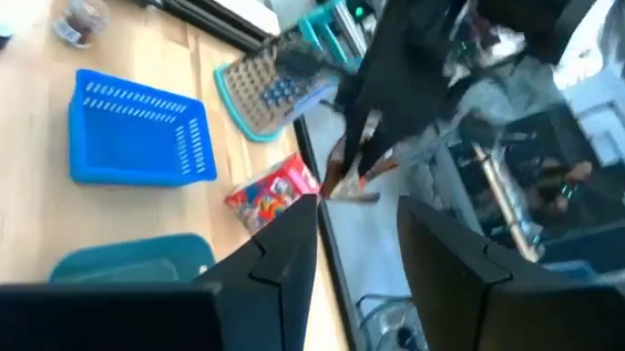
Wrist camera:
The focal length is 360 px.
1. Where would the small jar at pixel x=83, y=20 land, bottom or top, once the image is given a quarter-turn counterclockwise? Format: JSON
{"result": "bottom"}
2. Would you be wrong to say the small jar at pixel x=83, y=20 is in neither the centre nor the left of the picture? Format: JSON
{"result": "yes"}
